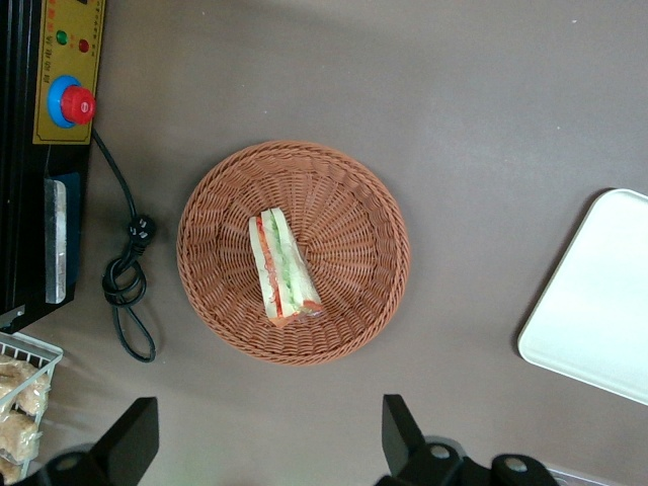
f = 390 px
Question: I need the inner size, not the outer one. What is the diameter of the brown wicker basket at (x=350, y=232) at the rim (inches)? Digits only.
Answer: 11

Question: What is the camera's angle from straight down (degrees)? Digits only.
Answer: 14

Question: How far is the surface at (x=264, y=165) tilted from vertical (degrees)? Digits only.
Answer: 32

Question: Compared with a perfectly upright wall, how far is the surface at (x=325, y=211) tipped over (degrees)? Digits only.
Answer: 84

